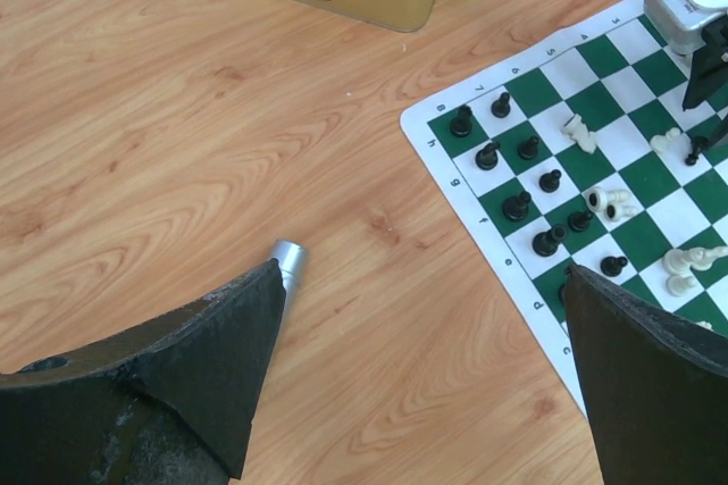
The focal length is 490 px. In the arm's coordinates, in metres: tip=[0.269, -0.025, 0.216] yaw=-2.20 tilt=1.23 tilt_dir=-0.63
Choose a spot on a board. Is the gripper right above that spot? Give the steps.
Board: at (604, 73)
Where the gripper would land: (417, 339)
Offset right in the picture ≈ 0.157 m
Offset up in the picture ≈ 0.223 m
Picture right, in the arm's axes = (cos(yaw), sin(yaw)) = (cos(-2.20), sin(-2.20)) = (-0.589, -0.808)
Picture up, in the arm's axes = (-sin(yaw), cos(yaw)) = (0.808, -0.589)
Move = offset right × picture right + offset up × picture up = 0.157 × (-0.589, -0.808) + 0.223 × (0.808, -0.589) = (0.088, -0.258) m
Target = tip + move = (0.269, -0.025) + (0.088, -0.258) = (0.357, -0.283) m
Distance to move = √(0.088² + (-0.258)²) = 0.273 m
Lined up (within 0.02 m)? 0.273 ≥ 0.02, so no
